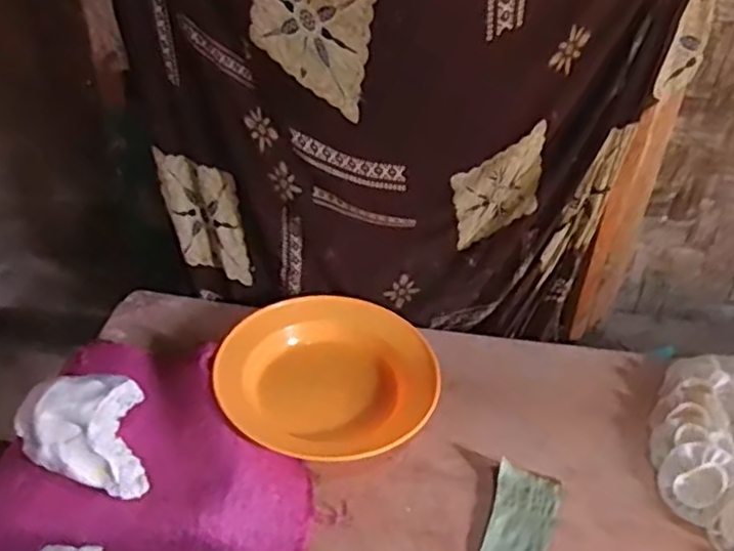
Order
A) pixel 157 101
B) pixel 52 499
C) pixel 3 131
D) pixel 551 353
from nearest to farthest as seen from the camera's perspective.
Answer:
pixel 52 499 < pixel 157 101 < pixel 551 353 < pixel 3 131

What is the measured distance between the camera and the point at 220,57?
679 millimetres

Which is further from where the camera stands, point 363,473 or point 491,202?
point 491,202

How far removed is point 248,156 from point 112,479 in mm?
334

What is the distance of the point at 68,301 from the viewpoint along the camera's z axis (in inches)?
41.53

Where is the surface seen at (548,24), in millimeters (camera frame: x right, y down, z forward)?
(158, -219, 631)

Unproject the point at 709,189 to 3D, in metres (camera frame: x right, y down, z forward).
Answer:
(0.417, -0.104, 0.882)

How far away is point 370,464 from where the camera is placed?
2.240ft

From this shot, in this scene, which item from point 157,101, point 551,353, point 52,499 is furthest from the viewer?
point 551,353

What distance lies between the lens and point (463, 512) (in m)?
0.647

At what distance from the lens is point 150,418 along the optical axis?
710mm

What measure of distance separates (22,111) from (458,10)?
23.94 inches

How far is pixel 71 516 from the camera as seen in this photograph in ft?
2.014

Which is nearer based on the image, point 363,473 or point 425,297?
point 363,473

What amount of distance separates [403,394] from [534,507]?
0.549 ft

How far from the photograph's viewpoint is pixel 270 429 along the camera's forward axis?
692 millimetres

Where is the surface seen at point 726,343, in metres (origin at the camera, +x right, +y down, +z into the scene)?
(0.470, 0.089, 0.949)

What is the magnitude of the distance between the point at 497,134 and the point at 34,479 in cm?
52.7

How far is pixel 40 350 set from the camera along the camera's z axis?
1061mm

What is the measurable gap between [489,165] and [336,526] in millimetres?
370

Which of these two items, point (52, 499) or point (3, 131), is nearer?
point (52, 499)

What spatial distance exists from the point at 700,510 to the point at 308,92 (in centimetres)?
52.6

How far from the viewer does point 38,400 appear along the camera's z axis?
0.626m
